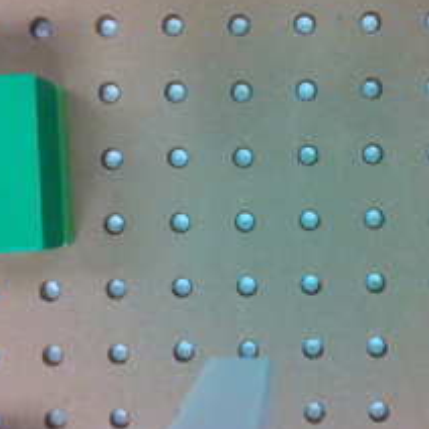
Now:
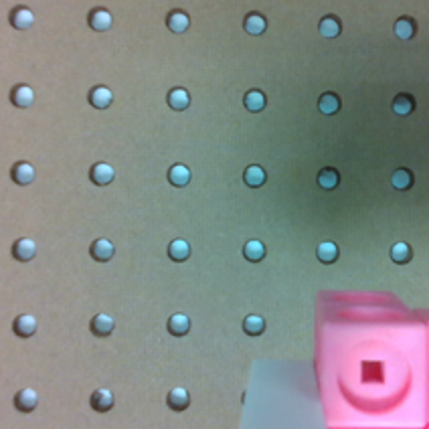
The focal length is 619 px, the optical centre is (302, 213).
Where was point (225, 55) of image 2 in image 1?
[414, 245]
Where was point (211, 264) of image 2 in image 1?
[406, 422]
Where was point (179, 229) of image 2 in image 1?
[378, 393]
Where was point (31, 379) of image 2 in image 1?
out of view
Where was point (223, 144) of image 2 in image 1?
[414, 320]
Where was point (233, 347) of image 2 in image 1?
out of view
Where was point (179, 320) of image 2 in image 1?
out of view
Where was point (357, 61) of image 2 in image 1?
out of view
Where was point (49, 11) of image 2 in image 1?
[267, 216]
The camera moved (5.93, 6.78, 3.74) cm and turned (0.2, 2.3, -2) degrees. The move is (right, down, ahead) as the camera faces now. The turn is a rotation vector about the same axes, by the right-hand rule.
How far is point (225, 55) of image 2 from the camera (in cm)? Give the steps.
Match in image 1: (414, 245)
Lens distortion: small
With the camera's turn undone = (414, 245) rotated by (-0.2, -2.3, 2) degrees = (387, 250)
Shift in y = 250 − 55 = 195 px
Pixels from centre = 250 − 213 = 37 px
Depth = (focal length × move down − pixels from centre × move ahead) / shift = (619 × 6.78 − 37 × 3.74) / 195 = (4196.82 − 138.38) / 195 = 4058.44 / 195 = 20.8 cm
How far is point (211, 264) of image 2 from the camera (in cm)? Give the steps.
Match in image 1: (406, 422)
Lens distortion: small
With the camera's turn undone = (406, 422) rotated by (-0.2, -2.3, 2) degrees = (373, 426)
Shift in x = 373 − 211 = 162 px
Pixels from centre = 373 − 302 = 71 px
Depth = (focal length × move right − pixels from centre × move ahead) / shift = (619 × 5.93 − 71 × 3.74) / 162 = (3670.67 − 265.54) / 162 = 3405.13 / 162 = 21.0 cm
